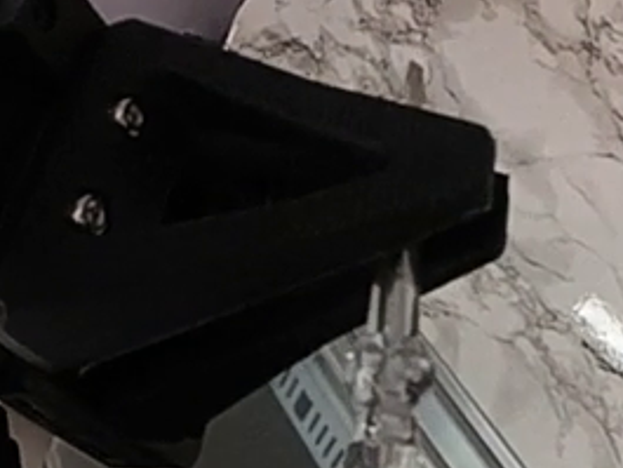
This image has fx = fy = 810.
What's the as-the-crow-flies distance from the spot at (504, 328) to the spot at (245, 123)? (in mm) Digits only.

306

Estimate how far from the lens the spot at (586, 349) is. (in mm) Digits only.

376

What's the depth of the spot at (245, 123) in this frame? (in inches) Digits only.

6

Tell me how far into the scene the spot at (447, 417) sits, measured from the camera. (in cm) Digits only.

44

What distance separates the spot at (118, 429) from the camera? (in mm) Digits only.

147

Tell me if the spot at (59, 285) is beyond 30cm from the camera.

no

